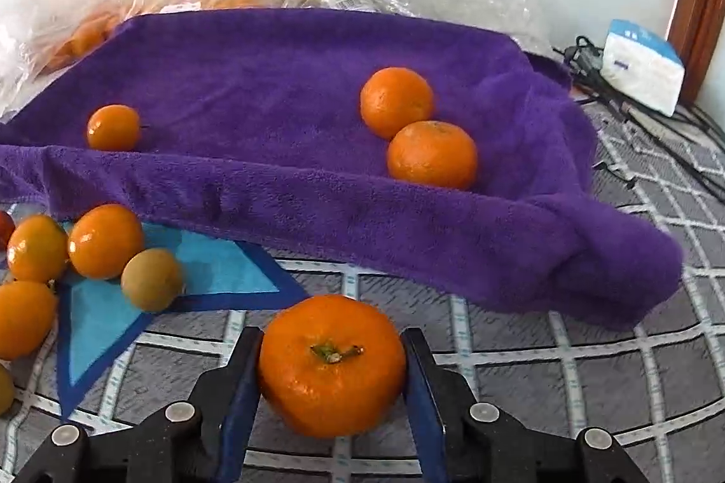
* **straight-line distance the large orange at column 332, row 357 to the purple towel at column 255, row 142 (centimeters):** 14.9
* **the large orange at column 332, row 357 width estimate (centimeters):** 3.8
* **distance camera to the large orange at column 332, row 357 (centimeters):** 9.2
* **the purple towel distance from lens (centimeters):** 21.0
